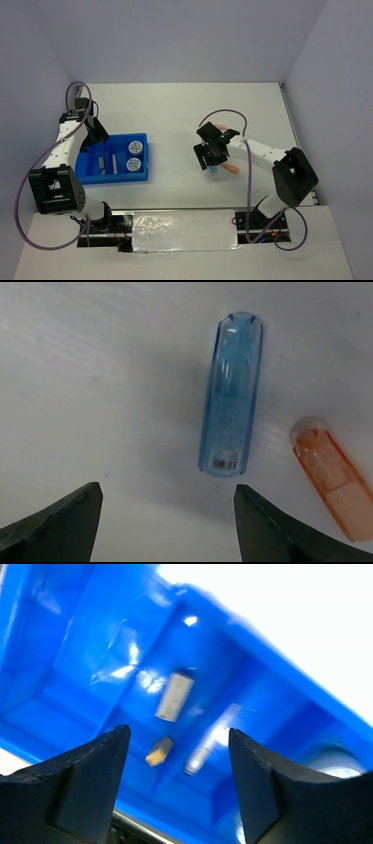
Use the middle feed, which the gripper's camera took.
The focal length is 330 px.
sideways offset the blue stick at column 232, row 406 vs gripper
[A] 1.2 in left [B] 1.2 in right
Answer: [B]
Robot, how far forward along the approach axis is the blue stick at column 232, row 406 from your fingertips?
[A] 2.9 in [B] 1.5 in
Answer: [B]
